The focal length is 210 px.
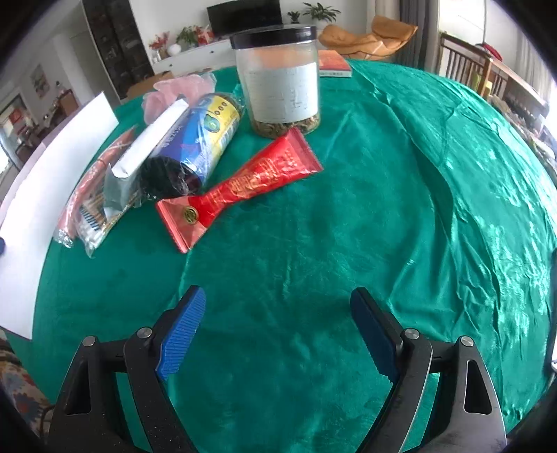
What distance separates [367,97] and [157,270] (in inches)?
13.53

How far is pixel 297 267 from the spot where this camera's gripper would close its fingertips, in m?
0.021

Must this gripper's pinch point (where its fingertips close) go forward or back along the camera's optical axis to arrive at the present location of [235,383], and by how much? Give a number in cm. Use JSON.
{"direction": "back", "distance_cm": 2.6}

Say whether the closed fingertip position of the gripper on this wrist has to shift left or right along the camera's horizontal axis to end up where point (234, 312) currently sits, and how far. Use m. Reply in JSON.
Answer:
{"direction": "left", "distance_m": 0.027}

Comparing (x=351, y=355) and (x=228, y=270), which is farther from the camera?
(x=228, y=270)

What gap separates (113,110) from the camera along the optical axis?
46.0 centimetres

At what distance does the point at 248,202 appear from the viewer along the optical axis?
6.82 inches

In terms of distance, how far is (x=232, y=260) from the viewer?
0.148 meters

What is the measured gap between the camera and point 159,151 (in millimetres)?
143

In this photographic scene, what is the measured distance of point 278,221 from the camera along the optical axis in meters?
0.160

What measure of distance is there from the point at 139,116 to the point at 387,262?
1.657ft

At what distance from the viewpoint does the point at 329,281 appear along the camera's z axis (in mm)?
131

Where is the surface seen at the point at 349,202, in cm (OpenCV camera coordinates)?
(5.8, -2.2, 16.1)

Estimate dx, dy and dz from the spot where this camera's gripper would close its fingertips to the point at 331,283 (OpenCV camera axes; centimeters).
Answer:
(3.4, -0.3, 0.0)

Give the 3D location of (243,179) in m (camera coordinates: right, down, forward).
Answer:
(-0.024, -0.037, 0.152)

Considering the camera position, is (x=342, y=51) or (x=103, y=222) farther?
(x=342, y=51)

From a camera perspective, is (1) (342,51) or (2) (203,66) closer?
(1) (342,51)

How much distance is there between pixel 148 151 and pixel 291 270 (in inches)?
5.63

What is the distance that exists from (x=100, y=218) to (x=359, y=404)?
267 mm

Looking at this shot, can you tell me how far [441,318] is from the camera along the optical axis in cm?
10.2

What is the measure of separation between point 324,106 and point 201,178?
196 millimetres

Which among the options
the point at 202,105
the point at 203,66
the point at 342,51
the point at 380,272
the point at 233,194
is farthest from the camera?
the point at 203,66

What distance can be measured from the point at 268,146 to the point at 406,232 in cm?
12.8

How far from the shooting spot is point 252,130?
232 millimetres

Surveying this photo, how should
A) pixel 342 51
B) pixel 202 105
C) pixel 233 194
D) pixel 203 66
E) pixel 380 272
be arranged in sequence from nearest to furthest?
pixel 380 272 < pixel 233 194 < pixel 202 105 < pixel 342 51 < pixel 203 66

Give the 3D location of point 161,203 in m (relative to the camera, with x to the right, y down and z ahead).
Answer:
(-0.088, -0.021, 0.148)

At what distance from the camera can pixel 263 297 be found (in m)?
0.131
